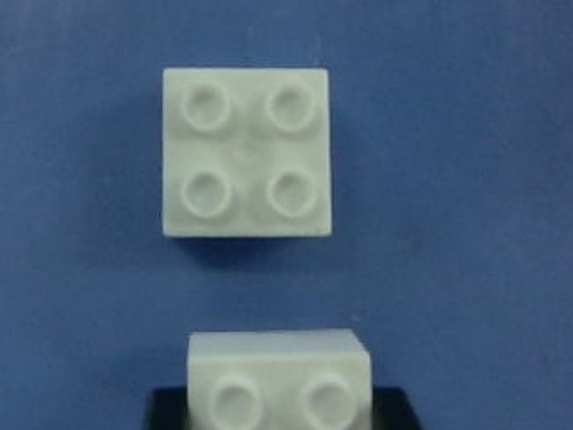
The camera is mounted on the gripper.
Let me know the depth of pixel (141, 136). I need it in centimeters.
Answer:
17.3 cm
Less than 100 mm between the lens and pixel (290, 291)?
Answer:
no
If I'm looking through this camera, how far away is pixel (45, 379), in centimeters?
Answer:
16.9 cm
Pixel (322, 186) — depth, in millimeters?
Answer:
157 mm
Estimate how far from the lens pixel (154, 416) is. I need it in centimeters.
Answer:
14.9 cm
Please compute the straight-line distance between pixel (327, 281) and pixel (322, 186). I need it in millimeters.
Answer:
28 mm
